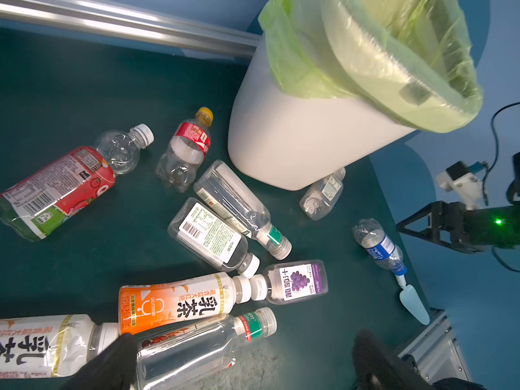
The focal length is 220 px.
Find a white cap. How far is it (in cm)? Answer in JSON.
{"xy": [258, 280], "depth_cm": 36.0}
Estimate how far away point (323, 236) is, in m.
0.503
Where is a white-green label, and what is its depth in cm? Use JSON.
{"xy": [201, 226], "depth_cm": 34.2}
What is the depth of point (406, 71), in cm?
18.7
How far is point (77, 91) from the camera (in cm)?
35.4
